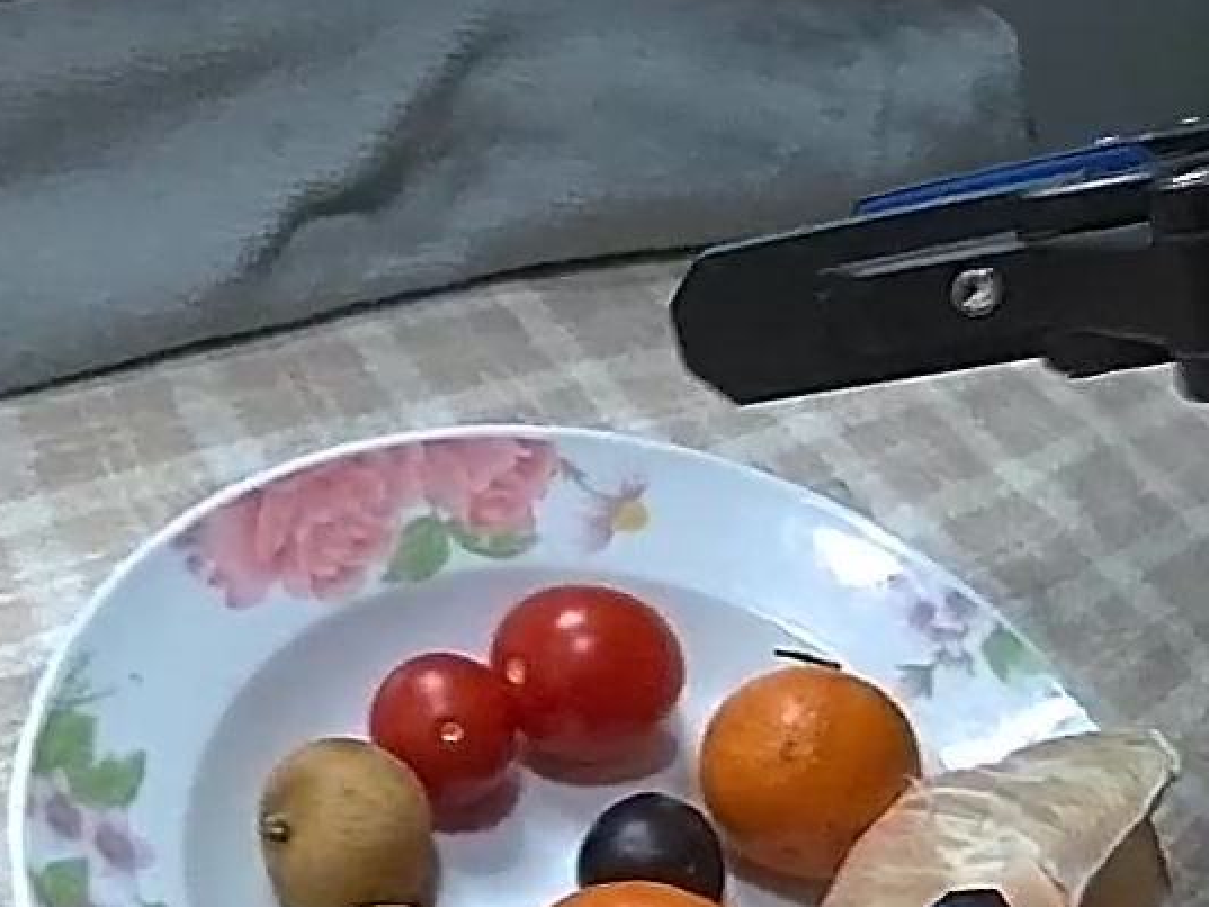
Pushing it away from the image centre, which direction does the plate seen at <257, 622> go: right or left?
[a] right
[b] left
b
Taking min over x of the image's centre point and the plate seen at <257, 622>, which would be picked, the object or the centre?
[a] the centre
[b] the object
b
